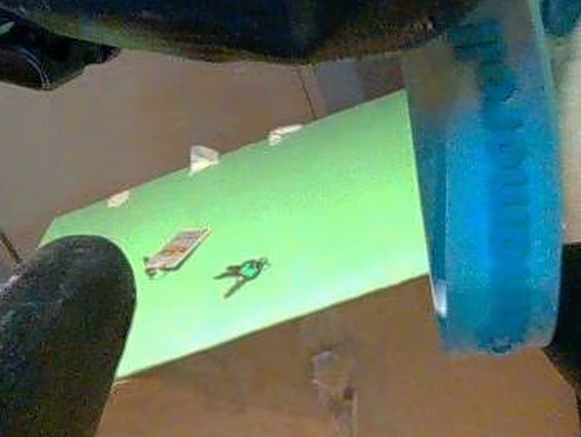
(1) Is the spot at [178, 306] farther from the camera than the translucent blue plastic tag at pixel [488, 150], or is it the other way around?
Solution: The spot at [178, 306]
(2) Estimate how far the spot at [573, 256] lies from the translucent blue plastic tag at pixel [488, 150] in the physical scene. No need to be exact.
Solution: 23 mm
(3) How far is the spot at [145, 419] from the spot at [87, 364]? No need to be exact.
Solution: 573 mm
(4) What is the distance between the camera and the spot at [157, 209]? No need to be exact.
Solution: 888 mm
(5) Please report the distance between the lens and the spot at [253, 241]. No need to be exact.
Solution: 719 mm
